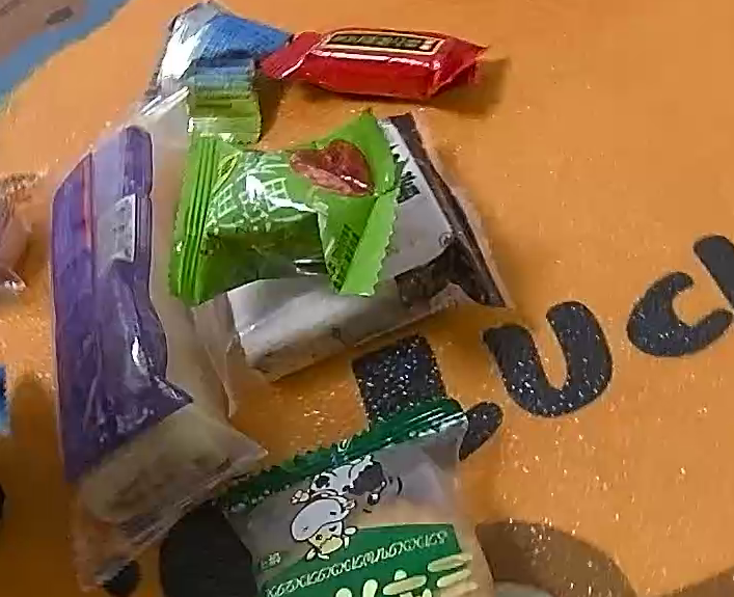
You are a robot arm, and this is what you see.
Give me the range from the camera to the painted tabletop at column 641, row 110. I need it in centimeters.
It's about 23.7cm away.
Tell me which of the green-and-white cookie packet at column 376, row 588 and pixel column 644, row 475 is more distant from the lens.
Pixel column 644, row 475 is the more distant one.
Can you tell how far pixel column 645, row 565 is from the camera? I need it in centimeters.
It's roughly 16.2cm from the lens.
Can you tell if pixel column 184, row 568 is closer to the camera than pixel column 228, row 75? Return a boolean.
true
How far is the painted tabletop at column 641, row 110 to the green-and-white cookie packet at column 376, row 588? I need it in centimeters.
Somewhere around 17.8cm.
